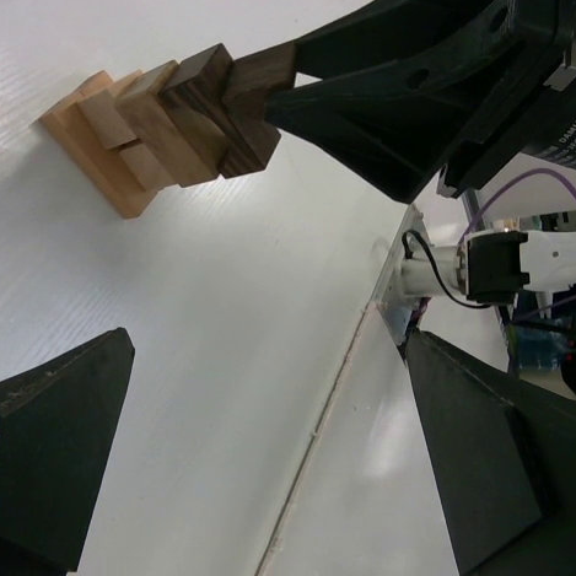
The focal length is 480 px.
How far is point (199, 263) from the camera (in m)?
0.355
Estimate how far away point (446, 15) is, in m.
0.197
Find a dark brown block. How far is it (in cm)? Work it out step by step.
Location: (194, 87)
Edge pixels: (184, 62), (253, 171)
Size in the image = √((253 − 184)² + (171 − 62)²) = 129 px
Physical size ≈ 6.3 cm
Depth = focal length × physical size ÷ size in the image = 480 × 6.3 ÷ 129 = 23.4 cm
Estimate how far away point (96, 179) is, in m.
0.285
